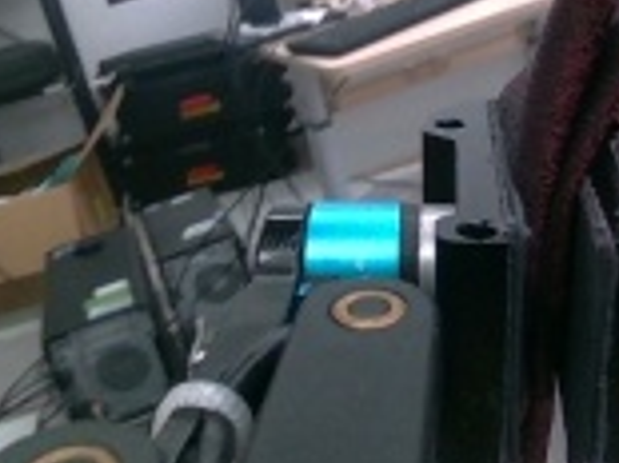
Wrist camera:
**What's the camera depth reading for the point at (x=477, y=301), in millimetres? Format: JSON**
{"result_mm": 82}

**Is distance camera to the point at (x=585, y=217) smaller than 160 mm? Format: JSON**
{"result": true}

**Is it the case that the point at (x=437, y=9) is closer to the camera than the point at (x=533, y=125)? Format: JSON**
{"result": false}

